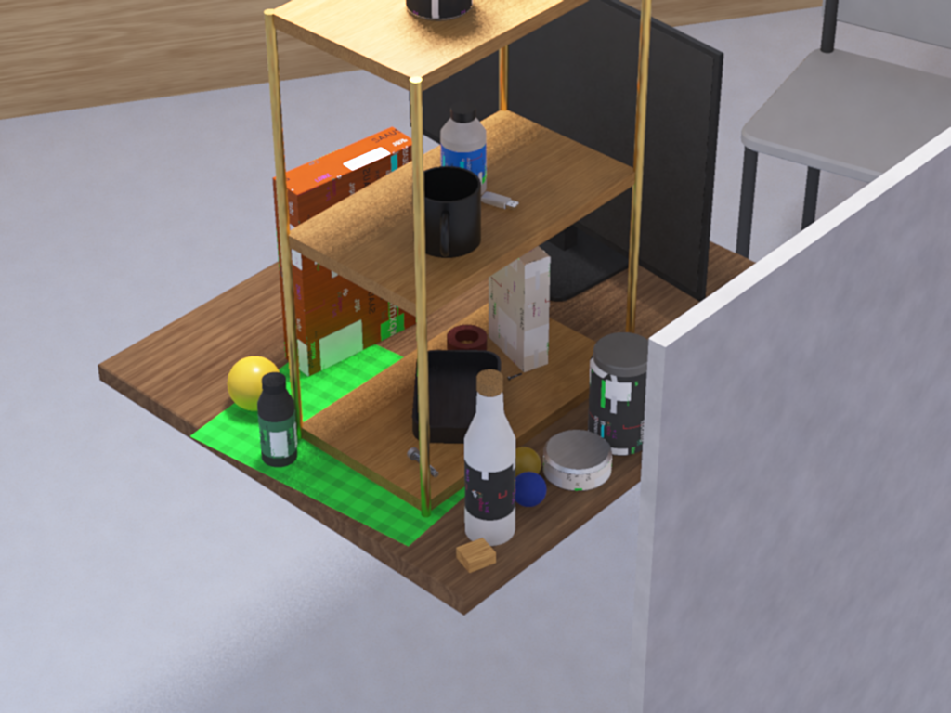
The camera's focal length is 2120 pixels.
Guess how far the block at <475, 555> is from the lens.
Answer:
Maybe 250 cm.
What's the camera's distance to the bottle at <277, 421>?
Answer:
The camera is 261 cm from the bottle at <277, 421>.
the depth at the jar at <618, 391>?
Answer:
Approximately 260 cm.
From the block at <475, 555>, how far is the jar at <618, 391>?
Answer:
It comes to 28 cm.
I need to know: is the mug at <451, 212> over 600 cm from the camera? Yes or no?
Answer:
no
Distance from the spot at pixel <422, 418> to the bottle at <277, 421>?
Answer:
Around 22 cm.
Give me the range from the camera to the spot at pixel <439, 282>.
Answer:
I'd say 243 cm.
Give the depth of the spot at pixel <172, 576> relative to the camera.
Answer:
It's roughly 382 cm from the lens.
